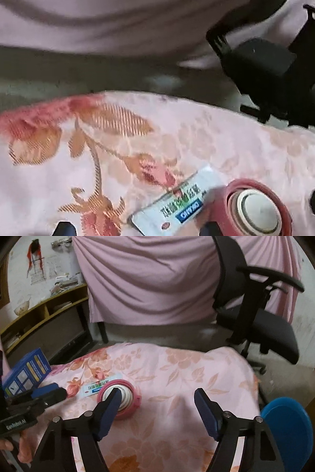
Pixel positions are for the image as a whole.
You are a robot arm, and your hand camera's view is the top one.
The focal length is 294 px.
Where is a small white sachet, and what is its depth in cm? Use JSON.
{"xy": [172, 211], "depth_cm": 17.1}
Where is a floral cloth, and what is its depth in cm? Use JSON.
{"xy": [19, 214], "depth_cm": 13.7}
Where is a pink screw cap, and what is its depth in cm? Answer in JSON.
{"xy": [253, 221], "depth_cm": 16.6}
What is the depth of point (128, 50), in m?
0.91
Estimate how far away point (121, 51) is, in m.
0.91
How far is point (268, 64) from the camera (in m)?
0.56
